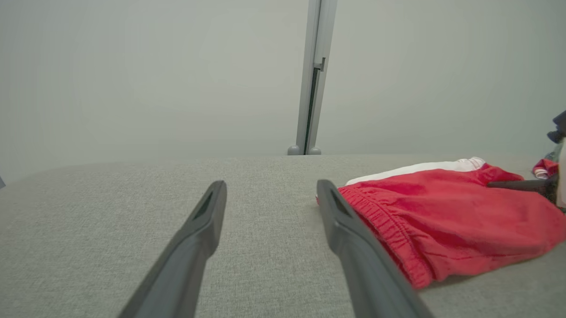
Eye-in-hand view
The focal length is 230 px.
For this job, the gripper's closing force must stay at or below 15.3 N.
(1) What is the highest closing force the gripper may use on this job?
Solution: 15.3 N
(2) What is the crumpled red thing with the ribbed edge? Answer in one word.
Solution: Garment
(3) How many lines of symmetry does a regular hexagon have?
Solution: A regular hexagon has six lines of symmetry.
(4) Which would the camera see as farther away: the point at (445, 182) or the point at (431, 45)?
Solution: Farther: the point at (431, 45)
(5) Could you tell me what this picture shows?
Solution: Two dark gripper fingers reach over a grey surface with a crumpled red garment on the right and a grey metal post against a pale wall behind.
(6) What depth does the camera see the grey post at (312, 76) at?
Solution: Around 66 cm.
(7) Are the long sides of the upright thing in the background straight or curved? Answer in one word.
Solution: Straight
